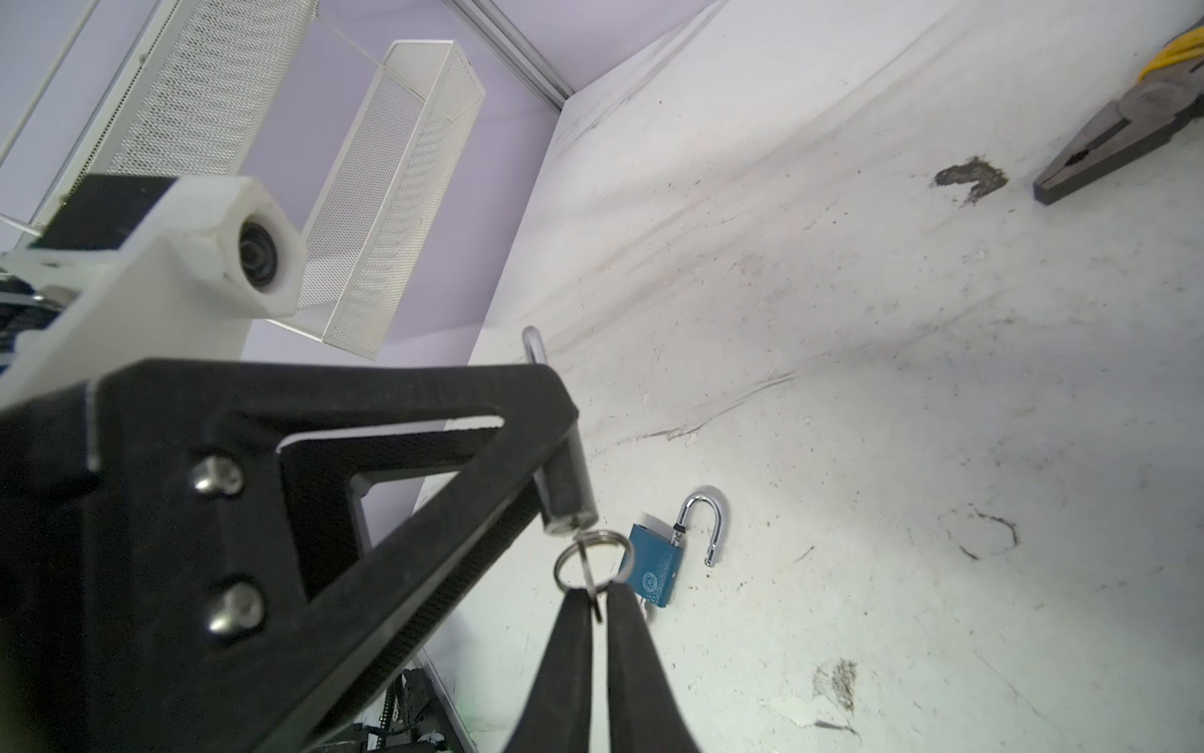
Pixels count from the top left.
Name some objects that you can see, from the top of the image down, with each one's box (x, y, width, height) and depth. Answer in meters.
white mesh basket: [277, 41, 208, 317]; 0.516 m
blue padlock: [626, 493, 97, 114]; 0.265 m

